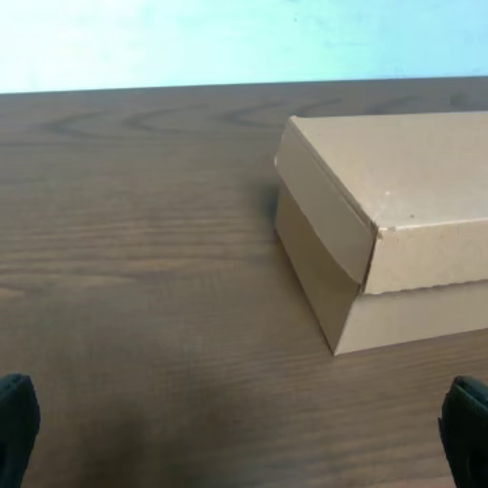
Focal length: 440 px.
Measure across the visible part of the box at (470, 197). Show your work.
Actual span ≈ 15.8 cm
Endpoints: (468, 113), (475, 328)
Span in pixels = √((475 − 468)² + (328 − 113)²) = 215 px
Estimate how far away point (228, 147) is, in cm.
47.5
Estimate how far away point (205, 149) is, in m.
0.469
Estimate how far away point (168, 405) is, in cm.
24.9
